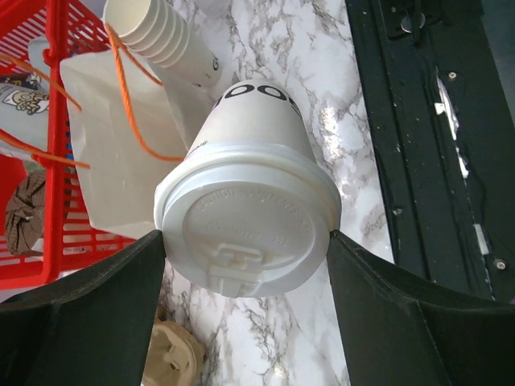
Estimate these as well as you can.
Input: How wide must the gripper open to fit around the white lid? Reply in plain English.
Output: The estimated width of the white lid is 3.2 inches.
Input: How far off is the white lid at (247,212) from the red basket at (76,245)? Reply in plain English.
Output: The red basket at (76,245) and the white lid at (247,212) are 14.6 inches apart.
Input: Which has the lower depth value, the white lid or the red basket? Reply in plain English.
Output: Of the two, the white lid and the red basket, the one nearest the camera is the white lid.
